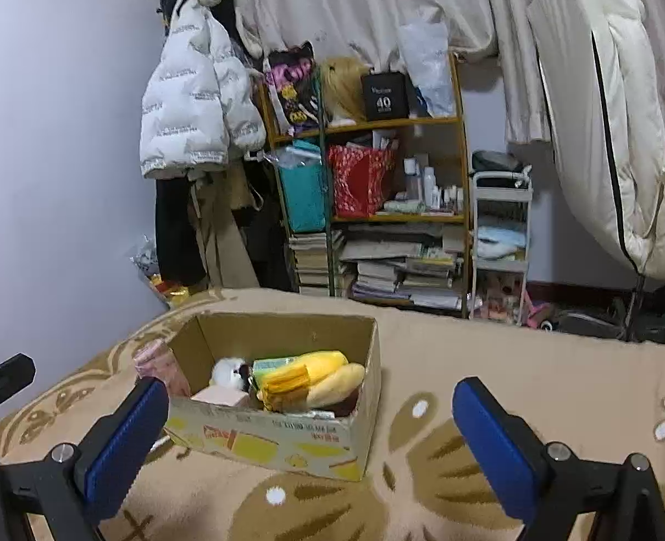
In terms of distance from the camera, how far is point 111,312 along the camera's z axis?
1.205 m

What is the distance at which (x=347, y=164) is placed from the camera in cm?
111.9

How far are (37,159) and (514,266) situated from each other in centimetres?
174.4

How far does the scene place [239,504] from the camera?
10.95 inches

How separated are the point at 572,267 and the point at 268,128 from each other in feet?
4.354

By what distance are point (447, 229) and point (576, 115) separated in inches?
24.67

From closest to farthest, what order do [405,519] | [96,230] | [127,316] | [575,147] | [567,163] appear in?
[405,519], [575,147], [567,163], [96,230], [127,316]

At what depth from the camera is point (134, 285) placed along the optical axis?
1.287m

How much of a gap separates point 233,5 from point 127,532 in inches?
62.96

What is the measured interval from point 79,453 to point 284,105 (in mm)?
1213

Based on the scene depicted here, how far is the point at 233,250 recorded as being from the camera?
1.314m

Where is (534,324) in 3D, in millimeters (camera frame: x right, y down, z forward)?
(757, 195, 1093)

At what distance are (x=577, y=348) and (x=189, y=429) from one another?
1.796 ft

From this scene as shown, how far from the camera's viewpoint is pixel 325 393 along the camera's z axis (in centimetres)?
26.7

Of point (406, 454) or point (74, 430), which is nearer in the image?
point (406, 454)

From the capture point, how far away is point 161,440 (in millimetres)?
360

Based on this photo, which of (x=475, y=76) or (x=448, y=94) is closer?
(x=448, y=94)

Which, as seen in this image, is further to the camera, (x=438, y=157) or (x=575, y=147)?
(x=438, y=157)

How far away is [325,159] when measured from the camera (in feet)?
3.666

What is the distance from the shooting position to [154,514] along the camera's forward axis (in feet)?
0.845

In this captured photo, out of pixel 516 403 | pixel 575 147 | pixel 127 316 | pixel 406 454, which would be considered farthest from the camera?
pixel 127 316

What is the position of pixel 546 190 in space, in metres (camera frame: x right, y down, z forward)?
(0.827, -0.310, 1.093)

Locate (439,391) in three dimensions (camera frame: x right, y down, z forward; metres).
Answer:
(0.137, 0.151, 0.396)
